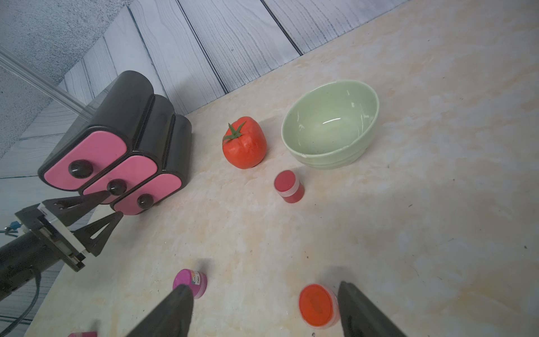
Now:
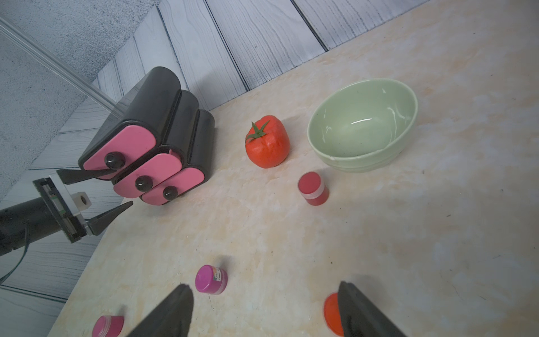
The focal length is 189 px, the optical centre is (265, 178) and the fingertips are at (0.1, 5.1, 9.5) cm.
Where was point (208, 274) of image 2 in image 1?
[186, 278]
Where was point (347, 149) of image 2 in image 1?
[320, 147]
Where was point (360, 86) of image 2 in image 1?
[328, 88]
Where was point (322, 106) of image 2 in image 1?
[294, 107]
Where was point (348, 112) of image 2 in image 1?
[320, 112]
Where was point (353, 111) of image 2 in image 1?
[324, 111]
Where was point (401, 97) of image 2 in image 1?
[365, 98]
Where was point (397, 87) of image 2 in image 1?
[361, 88]
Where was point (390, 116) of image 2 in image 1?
[357, 116]
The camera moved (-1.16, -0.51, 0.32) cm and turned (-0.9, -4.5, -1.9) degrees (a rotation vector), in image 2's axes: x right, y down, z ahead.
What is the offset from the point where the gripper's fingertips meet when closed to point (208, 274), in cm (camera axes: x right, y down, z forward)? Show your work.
Match in image 1: (186, 278)
Lens distortion: small
With the camera's turn undone = (186, 278) rotated by (0.9, 4.5, 1.9) degrees = (200, 269)
Shift in x = 200 - 208 = -8 px, too small to triangulate
Depth ≈ 25.6 cm
Right of the camera ≈ -7.7 cm
Down from the camera ≈ 12.1 cm
From the fingertips = (right, down, depth) - fingertips = (-7.7, 12.1, 25.6) - (0.1, 5.1, 9.5) = (-7.8, 7.0, 16.1) cm
Would the fingertips close on that exact spot? no
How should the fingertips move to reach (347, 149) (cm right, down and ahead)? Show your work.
Match in image 1: (320, 147)
Lens distortion: small
With the camera's turn undone = (320, 147) rotated by (0.9, 4.5, 1.9) degrees = (338, 145)
Shift in x = 338 - 347 = -9 px, too small to triangulate
Depth ≈ 25.6 cm
Right of the camera ≈ 11.1 cm
Down from the camera ≈ -3.7 cm
From the fingertips = (right, down, depth) - fingertips = (11.1, -3.7, 25.6) - (0.1, 5.1, 9.5) = (11.0, -8.8, 16.1) cm
Would the fingertips close on that exact spot? no
